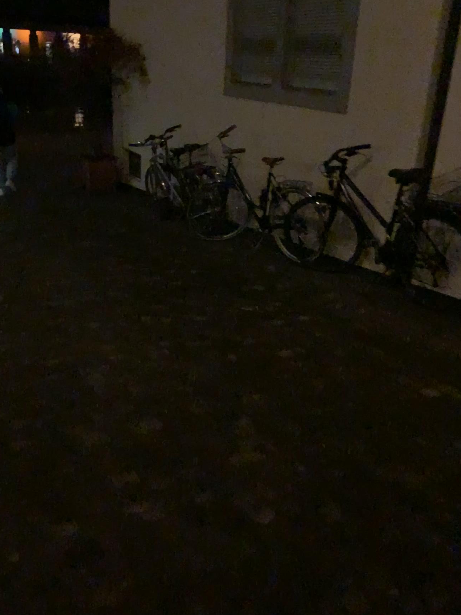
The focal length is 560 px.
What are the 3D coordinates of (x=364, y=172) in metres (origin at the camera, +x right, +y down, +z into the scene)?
(1.07, -1.08, 4.49)

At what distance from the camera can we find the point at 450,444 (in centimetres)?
236

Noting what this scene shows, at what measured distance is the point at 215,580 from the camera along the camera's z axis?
165 cm

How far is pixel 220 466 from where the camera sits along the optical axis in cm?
218

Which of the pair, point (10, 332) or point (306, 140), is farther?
point (306, 140)

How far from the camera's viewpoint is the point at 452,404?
2703 millimetres

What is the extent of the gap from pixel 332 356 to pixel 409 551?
1.52 meters

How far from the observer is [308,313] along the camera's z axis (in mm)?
3853

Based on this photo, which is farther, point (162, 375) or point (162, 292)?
point (162, 292)

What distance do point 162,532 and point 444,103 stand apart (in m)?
3.26

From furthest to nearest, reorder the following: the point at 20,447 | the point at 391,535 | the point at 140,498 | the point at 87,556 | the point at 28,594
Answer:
the point at 20,447, the point at 140,498, the point at 391,535, the point at 87,556, the point at 28,594

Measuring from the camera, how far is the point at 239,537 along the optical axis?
1.81 m

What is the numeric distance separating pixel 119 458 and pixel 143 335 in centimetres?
126

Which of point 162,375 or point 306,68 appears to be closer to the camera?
point 162,375

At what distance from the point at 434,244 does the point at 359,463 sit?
2.40 meters

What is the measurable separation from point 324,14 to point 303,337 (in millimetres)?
2728

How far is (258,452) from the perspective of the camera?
7.45ft

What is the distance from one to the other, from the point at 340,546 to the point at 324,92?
3.84m

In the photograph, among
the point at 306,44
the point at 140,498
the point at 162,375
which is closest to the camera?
the point at 140,498

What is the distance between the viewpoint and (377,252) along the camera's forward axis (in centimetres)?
452

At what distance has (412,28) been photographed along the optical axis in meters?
3.89

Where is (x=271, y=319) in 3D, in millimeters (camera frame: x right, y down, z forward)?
(270, 77, 3723)

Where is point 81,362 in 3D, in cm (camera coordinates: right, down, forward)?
(-79, 29, 299)
